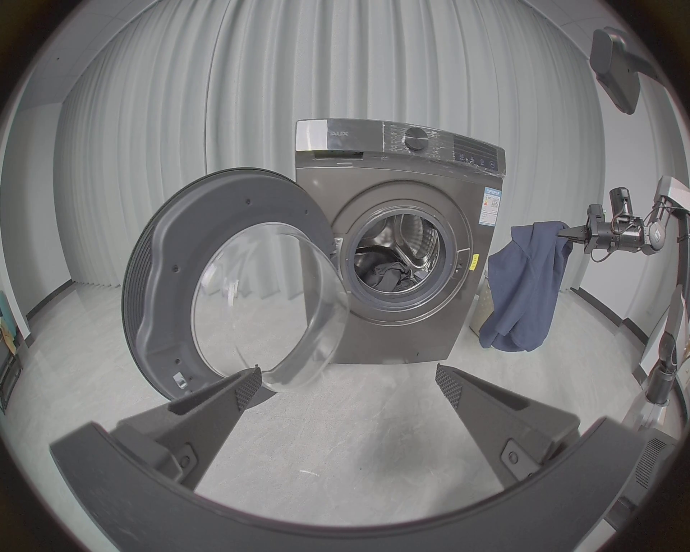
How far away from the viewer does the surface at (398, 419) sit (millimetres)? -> 516
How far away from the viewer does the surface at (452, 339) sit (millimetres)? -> 657
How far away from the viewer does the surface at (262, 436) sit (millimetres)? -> 443
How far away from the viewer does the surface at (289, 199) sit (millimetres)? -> 295
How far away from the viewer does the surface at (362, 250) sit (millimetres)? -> 816
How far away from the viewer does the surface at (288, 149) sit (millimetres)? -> 811
